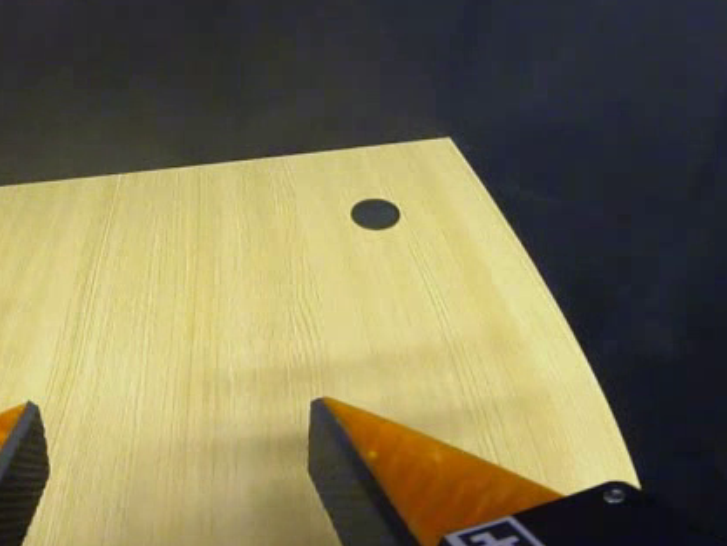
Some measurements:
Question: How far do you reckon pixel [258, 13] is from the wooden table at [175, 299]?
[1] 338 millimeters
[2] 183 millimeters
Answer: 1

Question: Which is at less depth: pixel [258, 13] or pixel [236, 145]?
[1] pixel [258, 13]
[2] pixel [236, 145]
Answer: 1

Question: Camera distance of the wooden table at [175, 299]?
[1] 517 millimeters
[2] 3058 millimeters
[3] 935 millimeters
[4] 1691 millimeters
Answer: 1

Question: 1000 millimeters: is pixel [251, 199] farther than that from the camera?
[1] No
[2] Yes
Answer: 1

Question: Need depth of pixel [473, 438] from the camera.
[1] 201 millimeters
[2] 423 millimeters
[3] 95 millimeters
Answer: 2

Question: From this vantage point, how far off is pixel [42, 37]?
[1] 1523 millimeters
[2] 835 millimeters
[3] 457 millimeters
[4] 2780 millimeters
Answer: 3

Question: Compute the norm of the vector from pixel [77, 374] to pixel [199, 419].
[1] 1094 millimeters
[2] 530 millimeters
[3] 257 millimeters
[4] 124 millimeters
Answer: 4

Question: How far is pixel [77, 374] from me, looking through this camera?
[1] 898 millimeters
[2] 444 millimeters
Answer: 2

